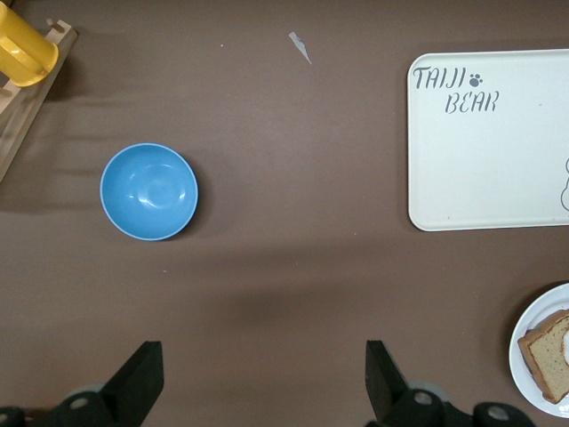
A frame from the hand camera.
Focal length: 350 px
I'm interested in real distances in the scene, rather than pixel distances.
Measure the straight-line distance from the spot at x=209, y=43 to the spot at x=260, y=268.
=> 34.4 centimetres
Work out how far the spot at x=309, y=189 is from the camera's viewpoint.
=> 52.7 centimetres
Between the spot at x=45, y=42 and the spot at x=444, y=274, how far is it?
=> 65.1 centimetres
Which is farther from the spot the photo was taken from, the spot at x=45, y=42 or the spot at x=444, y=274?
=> The spot at x=444, y=274
